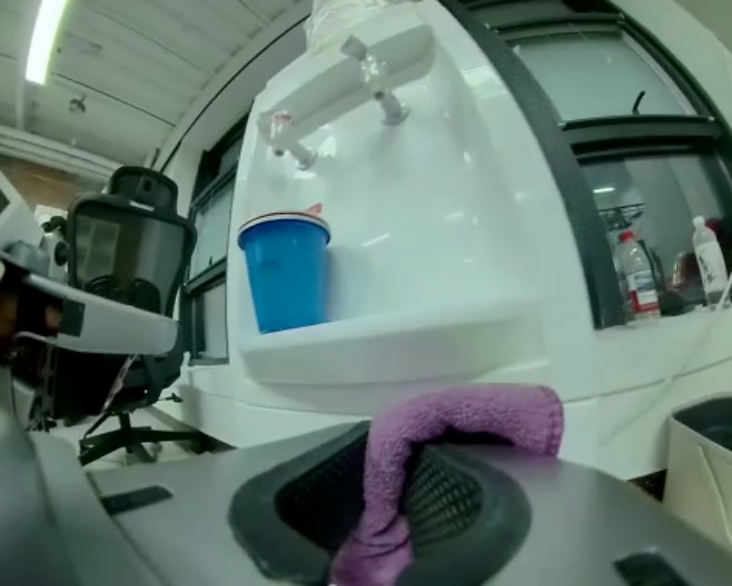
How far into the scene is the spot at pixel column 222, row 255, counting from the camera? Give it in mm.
~1542 mm

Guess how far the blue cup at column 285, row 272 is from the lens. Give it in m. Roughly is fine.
~0.15 m

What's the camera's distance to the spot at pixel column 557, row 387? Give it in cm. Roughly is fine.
~9 cm

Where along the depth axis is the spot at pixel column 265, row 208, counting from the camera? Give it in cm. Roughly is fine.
~26 cm

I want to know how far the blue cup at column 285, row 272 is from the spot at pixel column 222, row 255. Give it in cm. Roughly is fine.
~171 cm

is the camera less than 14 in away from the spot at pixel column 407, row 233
Yes

